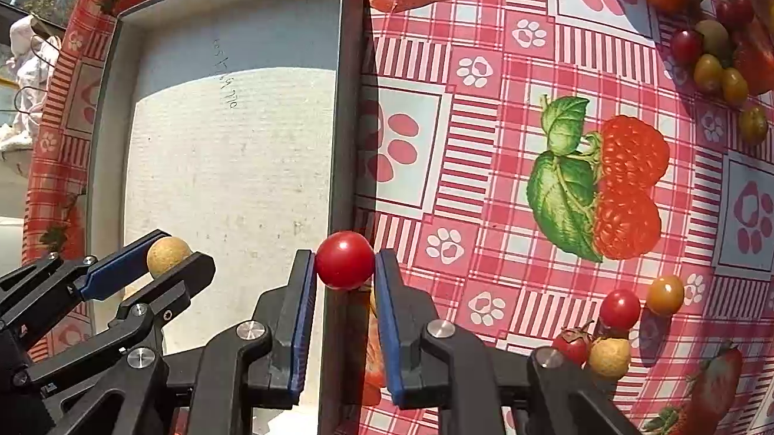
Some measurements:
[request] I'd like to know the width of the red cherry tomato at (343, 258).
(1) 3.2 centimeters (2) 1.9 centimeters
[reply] (2)
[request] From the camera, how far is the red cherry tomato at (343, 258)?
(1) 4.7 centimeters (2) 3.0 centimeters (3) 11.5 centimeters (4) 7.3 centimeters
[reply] (3)
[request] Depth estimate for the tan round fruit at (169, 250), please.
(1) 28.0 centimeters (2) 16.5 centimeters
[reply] (2)
